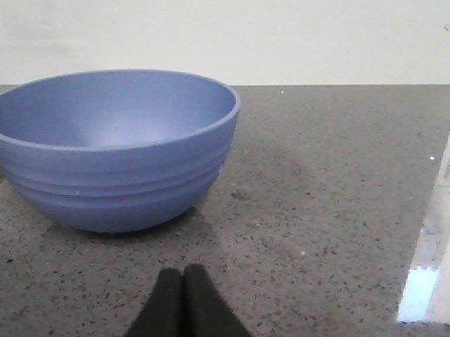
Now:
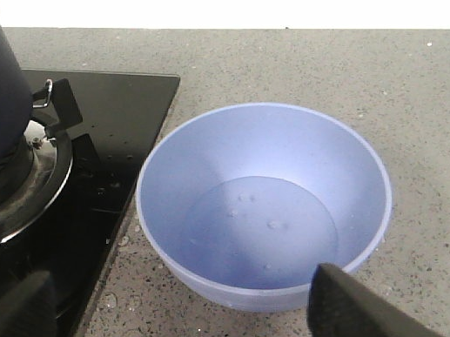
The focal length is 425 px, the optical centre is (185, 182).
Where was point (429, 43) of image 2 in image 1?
[282, 91]
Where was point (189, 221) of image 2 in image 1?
hidden
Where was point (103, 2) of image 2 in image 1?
out of view
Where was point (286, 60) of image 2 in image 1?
hidden
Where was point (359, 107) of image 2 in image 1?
hidden
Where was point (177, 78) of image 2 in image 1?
hidden
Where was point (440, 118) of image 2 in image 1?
[295, 126]
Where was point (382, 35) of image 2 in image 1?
[244, 88]
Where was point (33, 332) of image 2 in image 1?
on the gripper
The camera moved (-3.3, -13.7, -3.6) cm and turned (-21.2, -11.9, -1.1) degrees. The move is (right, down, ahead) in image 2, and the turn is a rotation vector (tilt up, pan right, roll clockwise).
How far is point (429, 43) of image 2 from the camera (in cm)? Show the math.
Same point in image 1: (282, 91)
Lens distortion: small
Corrected for the turn = (282, 91) rotated by (21.2, 11.9, 1.1) degrees = (414, -111)
Parallax in y = -111 − 43 = -154 px
Pixels from centre = -111 − 182 = -293 px
Depth = (focal length × move down − pixels from centre × move ahead) ÷ parallax = (425 × (-13.7) − (-293) × (-3.6)) ÷ (-154) = (-5822.5 − 1054.8) ÷ (-154) = -6877.3 ÷ (-154) = 44.7 cm
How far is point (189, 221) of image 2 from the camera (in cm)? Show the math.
Same point in image 1: hidden, so can't triangulate
Estimated depth ≈ 31.5 cm
